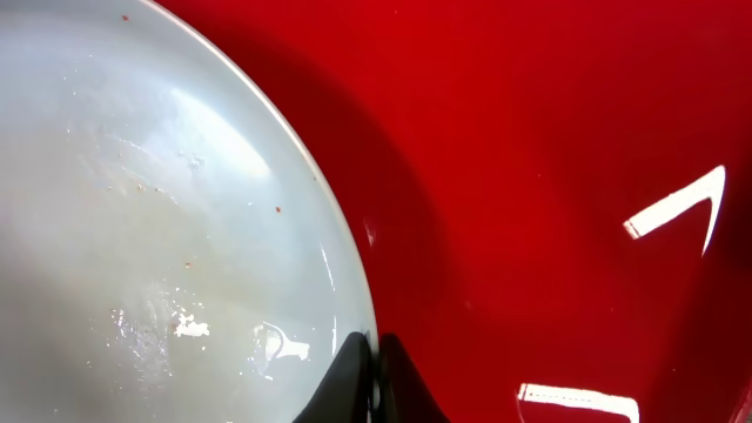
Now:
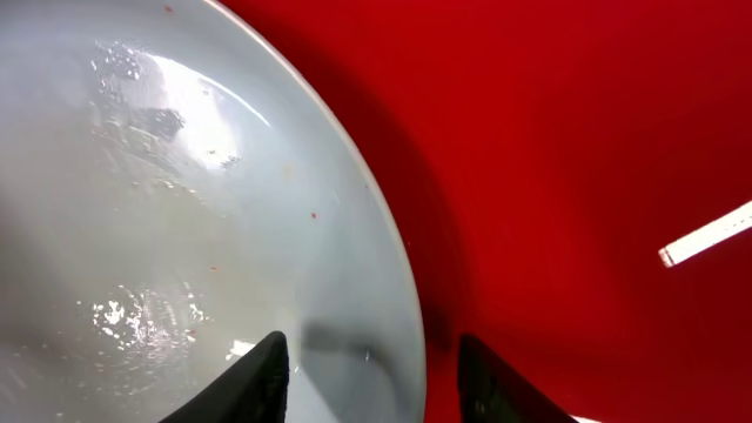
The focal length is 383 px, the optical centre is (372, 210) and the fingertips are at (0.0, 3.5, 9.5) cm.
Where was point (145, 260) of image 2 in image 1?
[125, 261]
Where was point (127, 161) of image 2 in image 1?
[101, 166]
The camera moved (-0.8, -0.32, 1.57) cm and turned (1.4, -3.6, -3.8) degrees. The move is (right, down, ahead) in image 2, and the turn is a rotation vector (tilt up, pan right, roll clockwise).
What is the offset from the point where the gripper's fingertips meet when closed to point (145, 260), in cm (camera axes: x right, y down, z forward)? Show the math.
Match in image 1: (125, 261)
Lens distortion: small
With the camera's turn undone = (125, 261) rotated by (-1.4, 3.6, 3.8) degrees = (154, 253)
Disparity in x = 154 − 145 = 9 px, too small to triangulate
Estimated depth ≈ 11.1 cm
Right of the camera = (x − centre x) × depth ÷ focal length = (145 − 372) × 11.1 ÷ 383 = -6.6 cm
Down from the camera = (y − centre y) × depth ÷ focal length = (260 − 210) × 11.1 ÷ 383 = 1.4 cm
Offset = (right, down, depth) − fingertips = (-6.6, 1.4, 11.1) − (0.0, 3.5, 9.5) = (-6.6, -2.1, 1.6) cm
Would closing now pinch that exact spot? no
